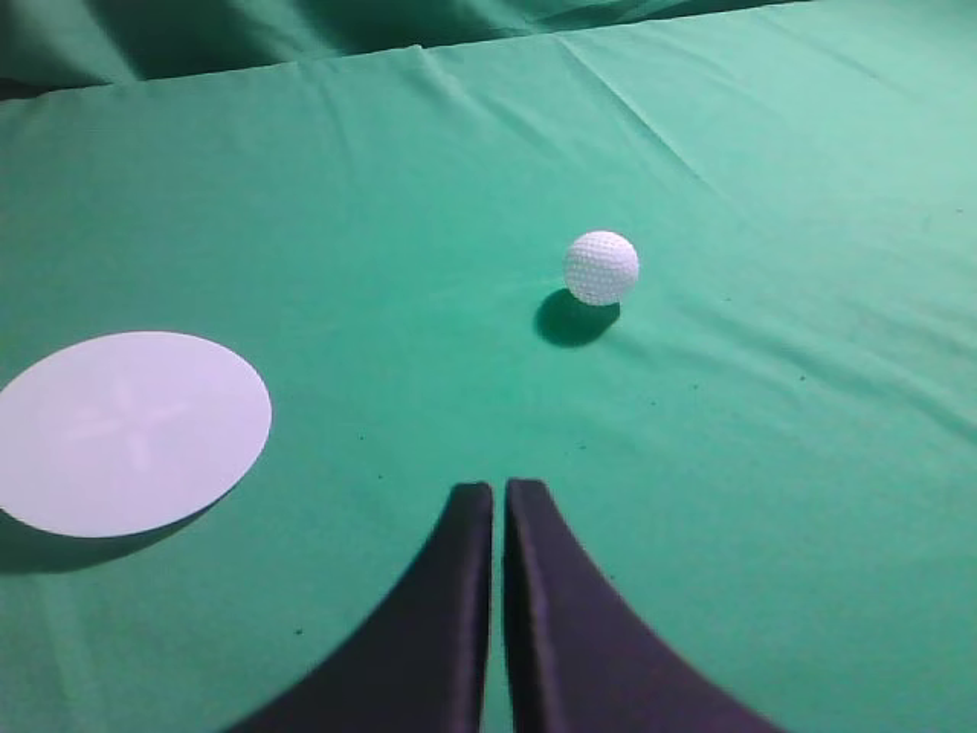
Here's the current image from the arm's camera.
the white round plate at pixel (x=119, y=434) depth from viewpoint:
33.2 cm
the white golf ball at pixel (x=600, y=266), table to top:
3.9 cm
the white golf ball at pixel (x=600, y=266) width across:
3.8 cm
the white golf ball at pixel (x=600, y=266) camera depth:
38.2 cm
